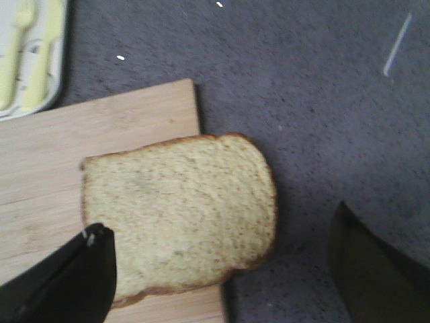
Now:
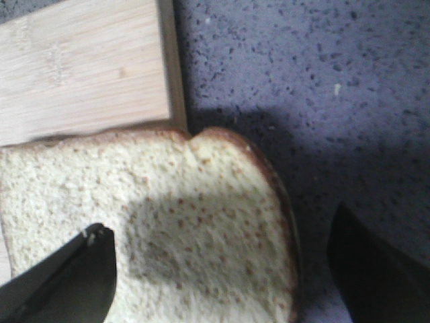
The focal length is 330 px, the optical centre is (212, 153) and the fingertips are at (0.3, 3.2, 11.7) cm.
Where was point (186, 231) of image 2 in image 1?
[218, 179]
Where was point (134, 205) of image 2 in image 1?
[186, 172]
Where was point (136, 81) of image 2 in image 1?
[180, 124]
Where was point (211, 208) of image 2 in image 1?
[231, 167]
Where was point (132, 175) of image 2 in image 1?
[186, 157]
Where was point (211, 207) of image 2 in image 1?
[231, 166]
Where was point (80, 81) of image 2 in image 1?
[143, 127]
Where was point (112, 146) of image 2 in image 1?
[175, 145]
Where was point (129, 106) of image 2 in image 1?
[176, 135]
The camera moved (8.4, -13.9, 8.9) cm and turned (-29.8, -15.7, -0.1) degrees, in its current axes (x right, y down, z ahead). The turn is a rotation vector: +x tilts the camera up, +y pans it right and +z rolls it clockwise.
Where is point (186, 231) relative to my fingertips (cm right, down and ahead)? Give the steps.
In image 1: (218, 179)
Lens distortion: small
With the camera's turn undone = (218, 179) rotated by (29.8, 15.7, 0.1) degrees = (319, -7)
Parallax in y = -7 - 231 = -238 px
Pixels from centre = -7 - 153 = -160 px
Depth = (focal length * move down - pixels from centre * move ahead) / parallax = (330 * (-13.9) - (-160) * 8.9) / (-238) = (-4587 - (-1424)) / (-238) = -3163 / (-238) = 13.3 cm
Right of the camera = (x - centre x) * depth / focal length = (186 - 212) * 13.3 / 330 = -1.0 cm
Down from the camera = (y - centre y) * depth / focal length = (231 - 153) * 13.3 / 330 = 3.1 cm
Offset = (right, down, depth) - fingertips = (-1.0, 3.1, 13.3) - (0.3, 3.2, 11.7) = (-1.3, -0.1, 1.6) cm
Between the fingers? no
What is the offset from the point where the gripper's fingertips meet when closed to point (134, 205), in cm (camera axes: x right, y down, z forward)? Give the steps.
In image 1: (186, 172)
Lens distortion: small
With the camera's turn undone = (186, 172) rotated by (29.8, 15.7, 0.1) degrees = (282, -14)
Parallax in y = -14 - 205 = -219 px
Pixels from centre = -14 - 153 = -167 px
Depth = (focal length * move down - pixels from centre * move ahead) / parallax = (330 * (-13.9) - (-167) * 8.9) / (-219) = (-4587 - (-1486.3)) / (-219) = -3100.7 / (-219) = 14.2 cm
Right of the camera = (x - centre x) * depth / focal length = (134 - 212) * 14.2 / 330 = -3.4 cm
Down from the camera = (y - centre y) * depth / focal length = (205 - 153) * 14.2 / 330 = 2.2 cm
Offset = (right, down, depth) - fingertips = (-3.4, 2.2, 14.2) - (0.3, 3.2, 11.7) = (-3.7, -1.0, 2.5) cm
Between the fingers? no
